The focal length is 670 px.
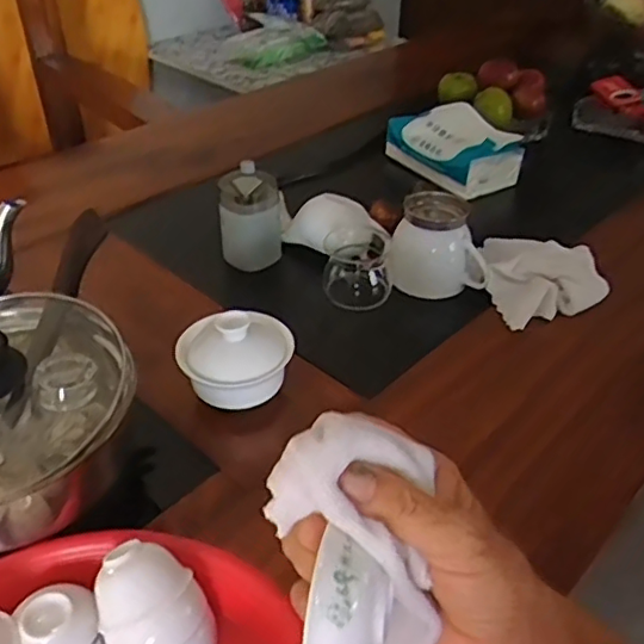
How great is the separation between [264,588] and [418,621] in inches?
4.76

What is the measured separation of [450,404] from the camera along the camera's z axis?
50.3cm

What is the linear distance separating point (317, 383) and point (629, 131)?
2.092 feet

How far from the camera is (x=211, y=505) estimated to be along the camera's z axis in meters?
0.439

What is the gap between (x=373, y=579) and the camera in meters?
0.254

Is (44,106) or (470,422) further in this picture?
(44,106)

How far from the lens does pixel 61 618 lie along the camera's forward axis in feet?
1.152

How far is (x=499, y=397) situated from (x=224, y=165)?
0.542 metres

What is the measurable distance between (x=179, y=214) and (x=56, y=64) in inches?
35.06

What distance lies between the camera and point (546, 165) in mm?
970

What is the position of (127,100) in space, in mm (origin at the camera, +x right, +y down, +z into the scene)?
(-395, -448, 1362)

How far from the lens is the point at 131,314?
59.3 centimetres

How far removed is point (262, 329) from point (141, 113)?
1003 mm

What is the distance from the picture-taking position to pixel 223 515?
43.3cm

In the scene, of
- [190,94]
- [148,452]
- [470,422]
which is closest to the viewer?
[470,422]

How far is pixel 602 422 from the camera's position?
523 mm

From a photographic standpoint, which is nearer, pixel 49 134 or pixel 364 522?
pixel 364 522

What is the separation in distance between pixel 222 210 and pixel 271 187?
0.051m

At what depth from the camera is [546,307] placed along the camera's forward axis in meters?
0.601

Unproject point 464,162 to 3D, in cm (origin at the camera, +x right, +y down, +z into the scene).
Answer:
(16.3, -18.2, 77.0)

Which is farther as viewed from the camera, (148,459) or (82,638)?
(148,459)

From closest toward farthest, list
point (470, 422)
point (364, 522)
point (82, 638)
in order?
point (364, 522) → point (82, 638) → point (470, 422)

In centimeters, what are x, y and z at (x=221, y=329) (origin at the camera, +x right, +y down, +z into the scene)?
(-7.2, 0.6, 48.2)
